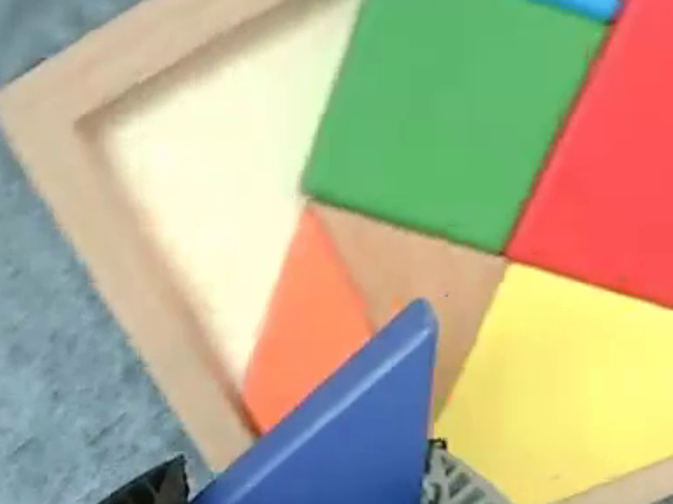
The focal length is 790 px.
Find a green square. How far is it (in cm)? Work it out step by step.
Location: (454, 95)
Endpoints: (342, 67), (551, 143)
Size in the image = sqrt((551 - 342)**2 + (143 - 67)**2) = 222 px
True size ~ 3.4 cm
Depth = focal length * true size / size in the image = 790 * 3.4 / 222 = 12.1 cm
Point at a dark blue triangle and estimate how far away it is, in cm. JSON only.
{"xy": [331, 492], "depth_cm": 12.4}
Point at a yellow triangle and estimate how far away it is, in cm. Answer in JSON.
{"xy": [622, 387], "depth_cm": 14.0}
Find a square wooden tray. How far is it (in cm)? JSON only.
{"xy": [51, 115], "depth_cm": 12.6}
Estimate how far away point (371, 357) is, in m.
0.12
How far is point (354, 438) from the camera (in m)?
0.12
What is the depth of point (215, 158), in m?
0.13
